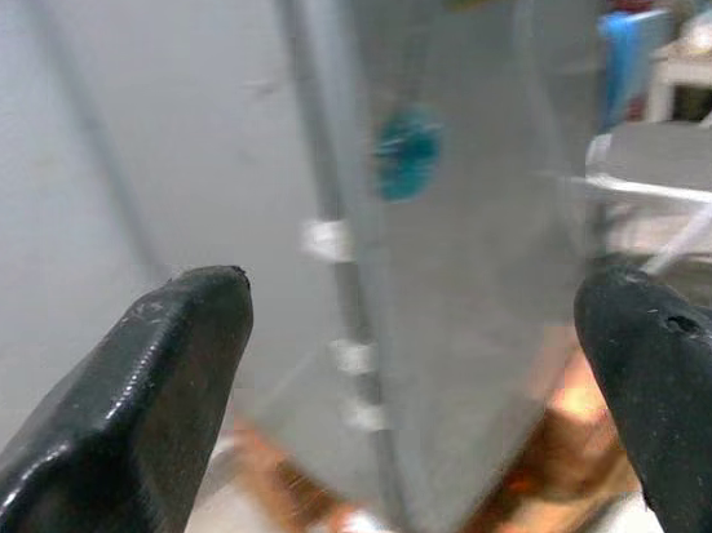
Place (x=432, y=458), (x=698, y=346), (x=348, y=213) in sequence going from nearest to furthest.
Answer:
(x=698, y=346)
(x=348, y=213)
(x=432, y=458)

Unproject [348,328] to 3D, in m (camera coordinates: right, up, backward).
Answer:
(-0.006, -0.048, -0.413)

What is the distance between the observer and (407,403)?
45.7 cm

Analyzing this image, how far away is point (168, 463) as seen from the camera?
6.8 cm

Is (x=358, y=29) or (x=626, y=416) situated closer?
(x=626, y=416)

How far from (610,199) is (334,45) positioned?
31.49 inches

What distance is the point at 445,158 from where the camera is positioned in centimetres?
38.3

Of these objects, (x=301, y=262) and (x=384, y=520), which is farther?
(x=384, y=520)

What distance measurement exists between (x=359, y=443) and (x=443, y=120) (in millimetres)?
321

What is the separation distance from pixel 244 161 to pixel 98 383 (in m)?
0.348

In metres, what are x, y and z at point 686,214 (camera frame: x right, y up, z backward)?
(0.567, 0.089, -0.877)

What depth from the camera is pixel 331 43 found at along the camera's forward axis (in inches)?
11.33

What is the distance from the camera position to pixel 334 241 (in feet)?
1.206

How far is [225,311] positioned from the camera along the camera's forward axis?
0.088 meters

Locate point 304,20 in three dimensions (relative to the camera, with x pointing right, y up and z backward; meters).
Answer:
(-0.028, 0.133, -0.285)

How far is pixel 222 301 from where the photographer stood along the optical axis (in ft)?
0.286

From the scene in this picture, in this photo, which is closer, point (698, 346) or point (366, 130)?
point (698, 346)

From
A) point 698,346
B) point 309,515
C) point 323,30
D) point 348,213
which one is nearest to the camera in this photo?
point 698,346

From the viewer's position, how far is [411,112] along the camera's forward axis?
0.341 meters

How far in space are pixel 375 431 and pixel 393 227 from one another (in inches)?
8.41

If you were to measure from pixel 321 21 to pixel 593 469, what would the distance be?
0.831m

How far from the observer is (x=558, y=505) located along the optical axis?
86.9cm

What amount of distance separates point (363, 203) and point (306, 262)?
8.6 cm
